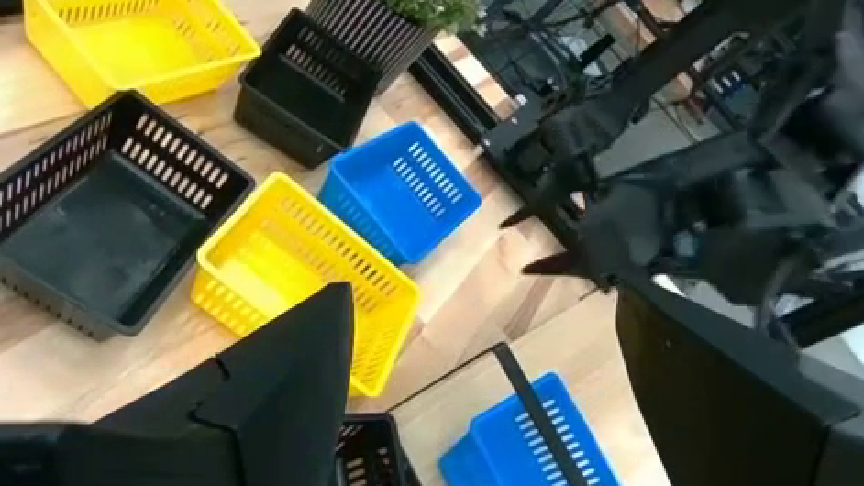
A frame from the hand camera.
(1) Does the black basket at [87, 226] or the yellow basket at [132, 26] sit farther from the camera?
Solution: The yellow basket
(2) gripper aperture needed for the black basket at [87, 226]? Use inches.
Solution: Around 4.7 inches
